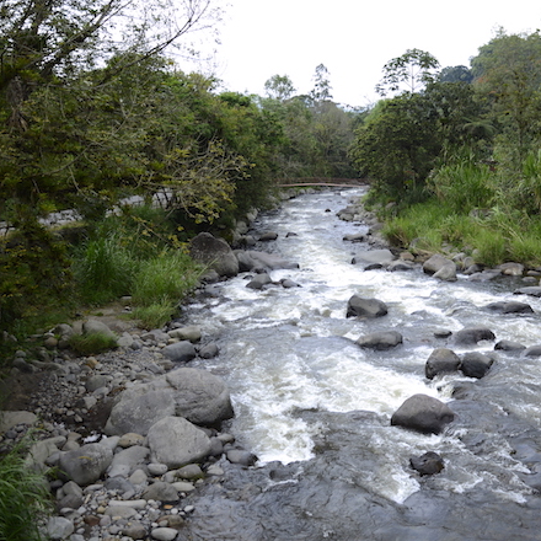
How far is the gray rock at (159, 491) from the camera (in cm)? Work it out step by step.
Endpoints: (144, 491), (179, 498)
Real span ≈ 29.2 cm
Span in pixels = √((179 - 144)² + (498 - 491)²) = 36 px
Focal length ≈ 560 px
Depth = focal length × real span / span in pixels = 560 × 29.2 / 36 = 454.2 cm
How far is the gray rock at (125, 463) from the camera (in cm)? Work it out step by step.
Endpoints: (107, 475), (146, 447)
Real span ≈ 42.4 cm
Span in pixels = √((146 - 107)² + (475 - 447)²) = 48 px
Depth = focal length × real span / span in pixels = 560 × 42.4 / 48 = 494.7 cm
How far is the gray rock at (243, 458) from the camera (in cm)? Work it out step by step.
Endpoints: (225, 453), (256, 461)
Real span ≈ 30.3 cm
Span in pixels = √((256 - 225)² + (461 - 453)²) = 32 px
Depth = focal length × real span / span in pixels = 560 × 30.3 / 32 = 530.2 cm
